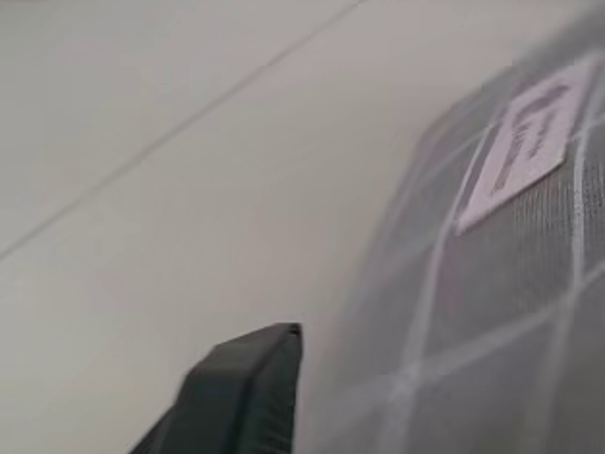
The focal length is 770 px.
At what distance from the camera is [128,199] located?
292mm

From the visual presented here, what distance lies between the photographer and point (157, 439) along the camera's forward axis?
0.235ft

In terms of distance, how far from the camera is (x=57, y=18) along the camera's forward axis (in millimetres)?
476

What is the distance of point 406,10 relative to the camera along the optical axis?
368mm
